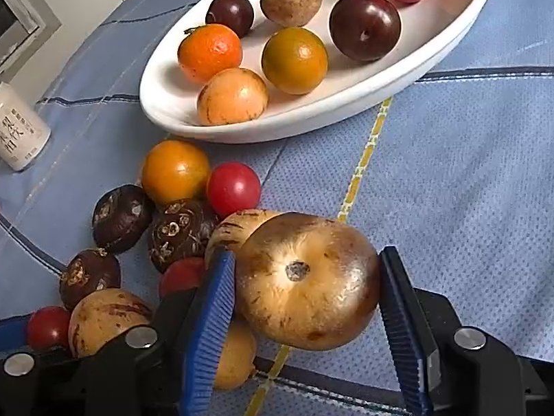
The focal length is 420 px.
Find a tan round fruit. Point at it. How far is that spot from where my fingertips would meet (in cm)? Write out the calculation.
Where the fingertips would meet: at (311, 268), depth ≈ 12.9 cm
Tan round fruit: at (308, 281), depth ≈ 11.5 cm
Ahead = object depth - fingertip depth = 11.5 - 12.9 = -1.4 cm
Right of the fingertips ≈ -0.1 cm
Down from the fingertips ≈ 0.0 cm
Total distance = √(ahead² + right² + down²) = √((-1.4)² + (-0.1)² + 0.0²) = 1.4 cm
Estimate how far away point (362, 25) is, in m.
0.22
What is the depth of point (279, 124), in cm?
19.0
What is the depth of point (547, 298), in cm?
12.4
